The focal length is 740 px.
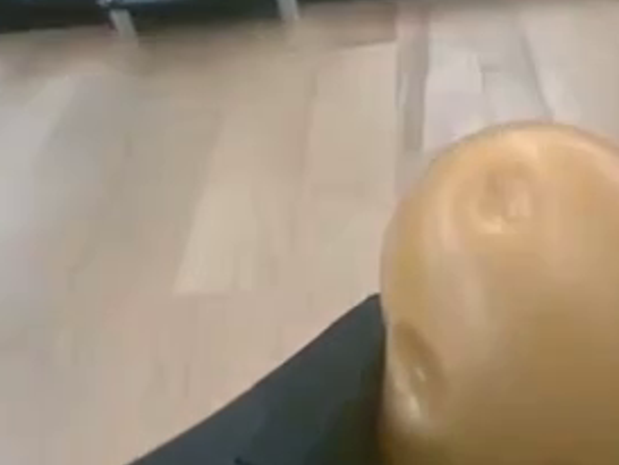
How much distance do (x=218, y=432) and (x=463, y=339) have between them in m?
0.025

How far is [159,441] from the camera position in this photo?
0.904ft

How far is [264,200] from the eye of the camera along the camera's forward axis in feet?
1.175

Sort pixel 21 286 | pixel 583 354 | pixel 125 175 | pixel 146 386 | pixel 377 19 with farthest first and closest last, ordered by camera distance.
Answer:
pixel 377 19
pixel 125 175
pixel 21 286
pixel 146 386
pixel 583 354

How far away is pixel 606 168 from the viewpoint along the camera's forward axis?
79 millimetres

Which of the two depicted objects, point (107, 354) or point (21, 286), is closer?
point (107, 354)

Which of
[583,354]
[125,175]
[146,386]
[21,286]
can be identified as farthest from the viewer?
[125,175]

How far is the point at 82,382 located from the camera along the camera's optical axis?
30.3 centimetres

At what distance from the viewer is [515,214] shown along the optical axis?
7.8 centimetres

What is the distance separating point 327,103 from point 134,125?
10.5cm

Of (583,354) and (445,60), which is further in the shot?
(445,60)

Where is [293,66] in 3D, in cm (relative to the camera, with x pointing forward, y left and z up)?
(44.0, 0.7, 9.7)

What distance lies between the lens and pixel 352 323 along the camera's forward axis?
9.3 centimetres

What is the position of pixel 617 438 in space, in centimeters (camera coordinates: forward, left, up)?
(7.0, -3.1, -2.1)

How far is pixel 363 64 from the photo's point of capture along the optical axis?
0.429 metres

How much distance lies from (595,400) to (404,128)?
1.039 feet

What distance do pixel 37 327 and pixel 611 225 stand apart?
0.293 m

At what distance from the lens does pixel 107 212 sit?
37.5 cm

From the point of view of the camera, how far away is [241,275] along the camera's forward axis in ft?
1.070

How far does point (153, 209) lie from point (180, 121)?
7.2cm

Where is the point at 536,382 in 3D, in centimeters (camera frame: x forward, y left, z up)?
(7.1, -2.3, -1.5)

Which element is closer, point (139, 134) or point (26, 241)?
point (26, 241)
